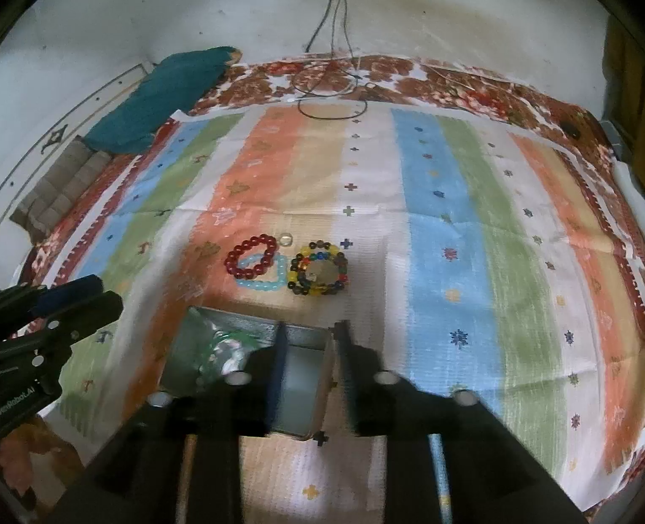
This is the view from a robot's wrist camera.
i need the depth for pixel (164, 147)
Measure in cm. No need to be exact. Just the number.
57
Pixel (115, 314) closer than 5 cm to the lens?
no
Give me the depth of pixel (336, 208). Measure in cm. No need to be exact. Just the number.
37
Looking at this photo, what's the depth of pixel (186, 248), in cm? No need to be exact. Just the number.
35
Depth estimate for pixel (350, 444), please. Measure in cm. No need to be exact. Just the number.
20
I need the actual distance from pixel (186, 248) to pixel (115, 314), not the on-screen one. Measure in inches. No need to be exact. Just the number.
10
